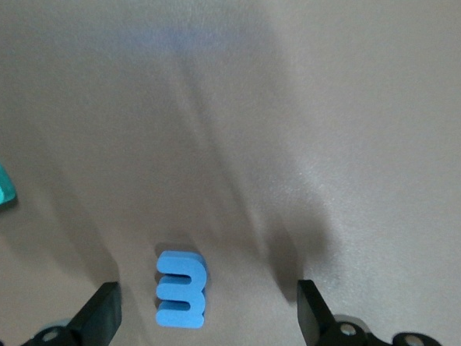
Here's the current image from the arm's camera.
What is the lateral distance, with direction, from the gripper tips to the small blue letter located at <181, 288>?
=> Left by 1.2 centimetres
